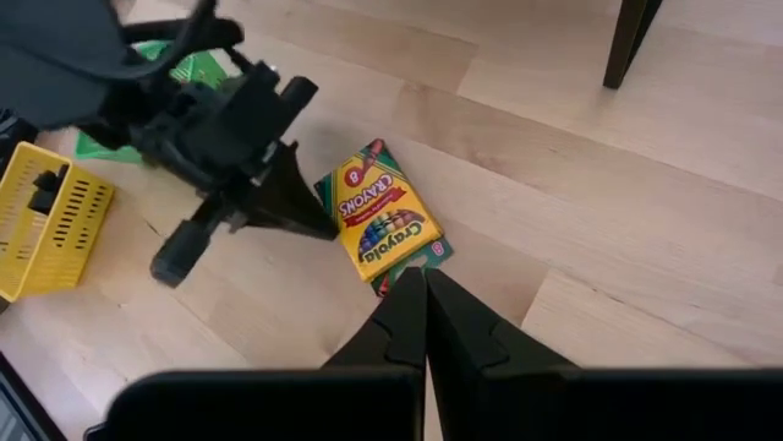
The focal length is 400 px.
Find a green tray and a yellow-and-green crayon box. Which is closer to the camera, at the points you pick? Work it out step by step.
Green tray: at (200, 67), depth ≈ 39.7 cm
Yellow-and-green crayon box: at (373, 206), depth ≈ 31.1 cm
Depths: 31.1 < 39.7
Answer: yellow-and-green crayon box
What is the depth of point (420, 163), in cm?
32.5
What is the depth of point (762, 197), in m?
0.24
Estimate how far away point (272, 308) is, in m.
0.35
